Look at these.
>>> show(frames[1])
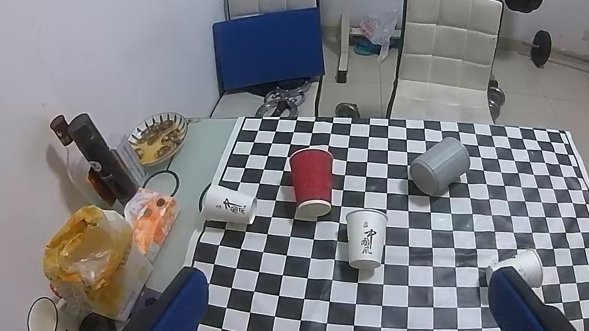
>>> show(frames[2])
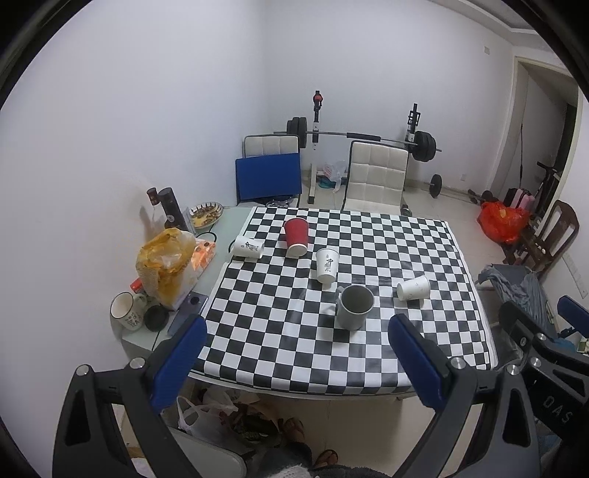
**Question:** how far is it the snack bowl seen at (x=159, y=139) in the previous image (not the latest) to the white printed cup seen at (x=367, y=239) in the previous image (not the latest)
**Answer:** 23.6 inches.

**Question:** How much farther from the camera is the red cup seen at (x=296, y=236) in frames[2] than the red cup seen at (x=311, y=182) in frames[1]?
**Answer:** 4.2 inches.

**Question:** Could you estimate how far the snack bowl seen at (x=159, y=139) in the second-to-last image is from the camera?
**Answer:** 31.3 inches.

